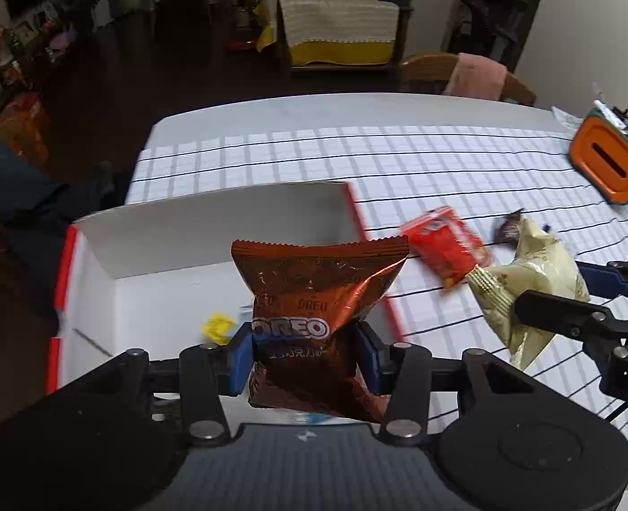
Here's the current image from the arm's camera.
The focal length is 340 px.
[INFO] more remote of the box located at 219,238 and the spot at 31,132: spot at 31,132
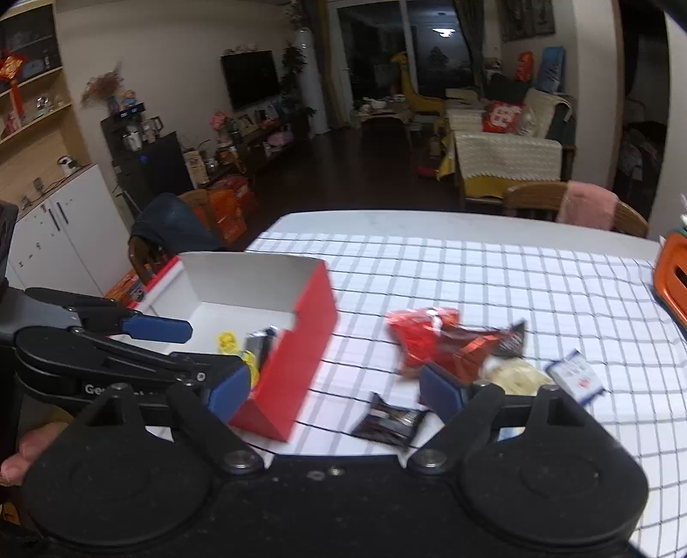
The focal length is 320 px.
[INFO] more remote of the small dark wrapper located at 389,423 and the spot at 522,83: spot at 522,83
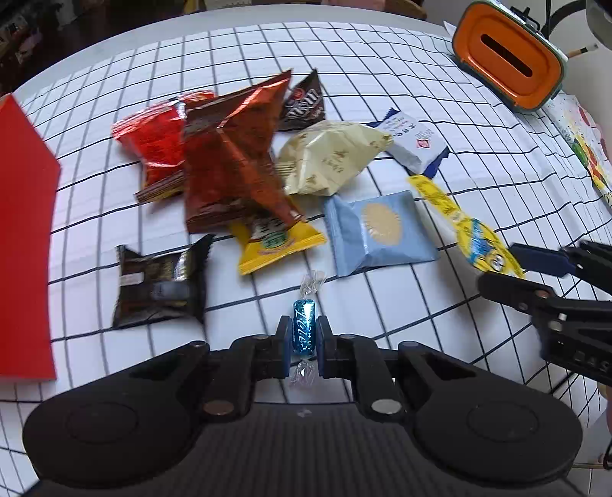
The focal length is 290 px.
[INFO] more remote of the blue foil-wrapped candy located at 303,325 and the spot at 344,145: spot at 344,145
